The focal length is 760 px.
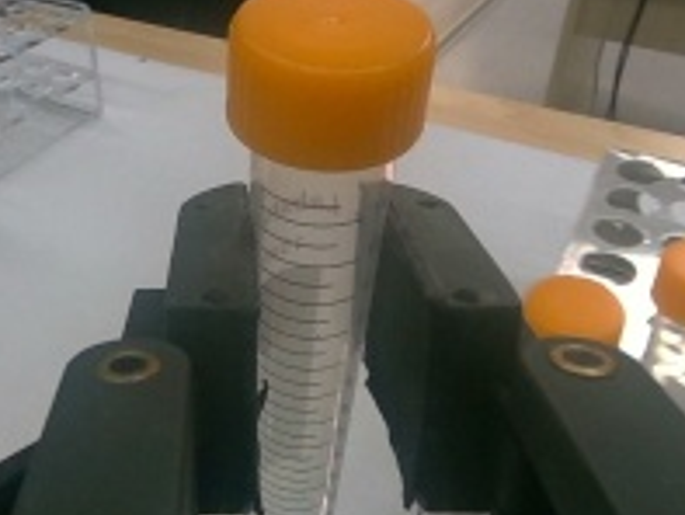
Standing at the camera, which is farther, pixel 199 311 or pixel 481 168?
pixel 481 168

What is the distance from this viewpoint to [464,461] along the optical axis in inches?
3.19

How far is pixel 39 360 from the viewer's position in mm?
308

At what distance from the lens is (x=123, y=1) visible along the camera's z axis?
1.459m

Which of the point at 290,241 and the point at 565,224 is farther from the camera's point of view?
the point at 565,224

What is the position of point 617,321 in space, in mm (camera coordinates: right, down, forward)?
(54, 13, 158)

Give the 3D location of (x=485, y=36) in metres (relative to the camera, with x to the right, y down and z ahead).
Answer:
(0.434, -0.686, 2.411)

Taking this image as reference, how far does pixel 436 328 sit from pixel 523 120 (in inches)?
19.23

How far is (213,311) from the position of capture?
0.236ft

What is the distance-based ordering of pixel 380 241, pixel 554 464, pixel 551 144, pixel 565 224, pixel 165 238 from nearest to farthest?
pixel 554 464 → pixel 380 241 → pixel 165 238 → pixel 565 224 → pixel 551 144

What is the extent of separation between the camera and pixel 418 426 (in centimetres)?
7.9

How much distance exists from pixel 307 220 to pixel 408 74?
0.059 feet

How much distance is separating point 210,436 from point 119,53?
0.534 meters

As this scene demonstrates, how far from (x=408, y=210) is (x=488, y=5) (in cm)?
273.2

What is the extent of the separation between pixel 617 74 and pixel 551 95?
17.6 cm

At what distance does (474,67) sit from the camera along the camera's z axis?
221.4 centimetres

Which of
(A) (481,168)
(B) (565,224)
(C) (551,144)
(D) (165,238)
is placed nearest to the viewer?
(D) (165,238)

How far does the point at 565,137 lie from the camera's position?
523 mm

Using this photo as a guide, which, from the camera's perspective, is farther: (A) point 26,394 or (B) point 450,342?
(A) point 26,394

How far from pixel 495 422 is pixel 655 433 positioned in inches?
0.72

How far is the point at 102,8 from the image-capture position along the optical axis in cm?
146.1

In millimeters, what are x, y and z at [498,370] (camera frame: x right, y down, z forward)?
(15, 11, 77)

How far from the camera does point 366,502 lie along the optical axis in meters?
0.268
